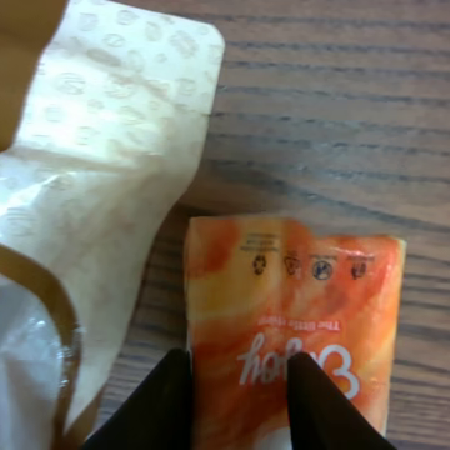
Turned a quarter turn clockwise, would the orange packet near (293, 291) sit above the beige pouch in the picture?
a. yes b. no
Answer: b
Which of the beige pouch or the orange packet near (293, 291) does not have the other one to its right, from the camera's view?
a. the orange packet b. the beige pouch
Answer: a
